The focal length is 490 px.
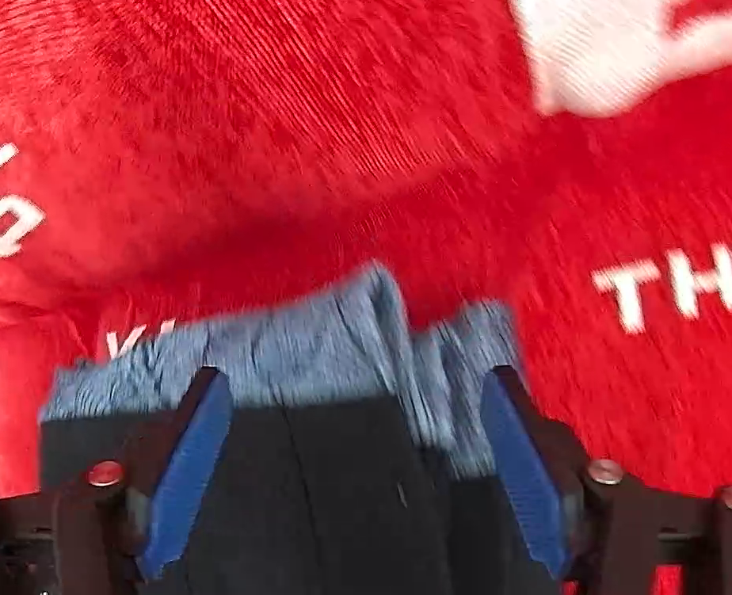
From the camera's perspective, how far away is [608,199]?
185mm

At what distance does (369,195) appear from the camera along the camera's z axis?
0.686 feet

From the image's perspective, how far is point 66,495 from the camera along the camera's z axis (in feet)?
0.218

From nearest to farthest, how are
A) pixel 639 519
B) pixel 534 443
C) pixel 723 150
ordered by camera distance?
pixel 639 519
pixel 534 443
pixel 723 150

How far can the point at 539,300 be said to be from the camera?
19.6 centimetres

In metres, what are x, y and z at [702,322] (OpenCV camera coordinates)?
(0.135, 0.013, 0.163)

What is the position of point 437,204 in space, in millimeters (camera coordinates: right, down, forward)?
(32, -41, 215)

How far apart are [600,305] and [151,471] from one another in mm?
173

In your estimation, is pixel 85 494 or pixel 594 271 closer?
pixel 85 494

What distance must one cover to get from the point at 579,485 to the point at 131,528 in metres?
0.075

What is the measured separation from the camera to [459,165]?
0.188m

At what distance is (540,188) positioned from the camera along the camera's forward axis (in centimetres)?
19.4

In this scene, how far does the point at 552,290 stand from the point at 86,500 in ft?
0.597

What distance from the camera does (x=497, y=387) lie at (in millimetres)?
107

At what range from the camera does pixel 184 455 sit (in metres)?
0.087

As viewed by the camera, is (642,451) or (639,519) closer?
(639,519)

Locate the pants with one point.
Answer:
[319, 544]

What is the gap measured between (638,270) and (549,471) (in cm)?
13.3
